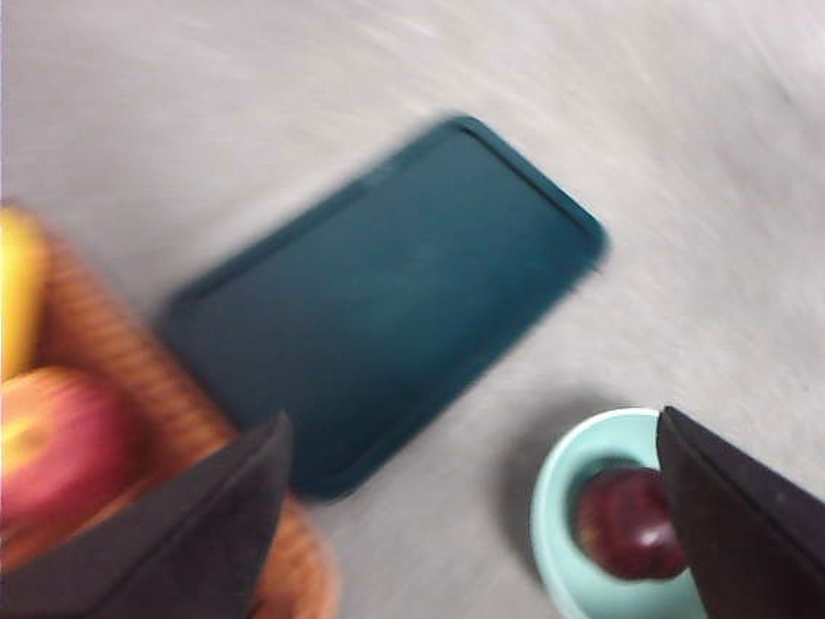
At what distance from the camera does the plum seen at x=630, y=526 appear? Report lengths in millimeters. 322 millimeters
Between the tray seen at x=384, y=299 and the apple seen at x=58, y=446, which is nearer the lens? the apple
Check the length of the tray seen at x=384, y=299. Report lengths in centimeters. 26.7 centimeters
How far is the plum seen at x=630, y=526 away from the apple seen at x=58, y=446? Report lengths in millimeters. 264 millimeters
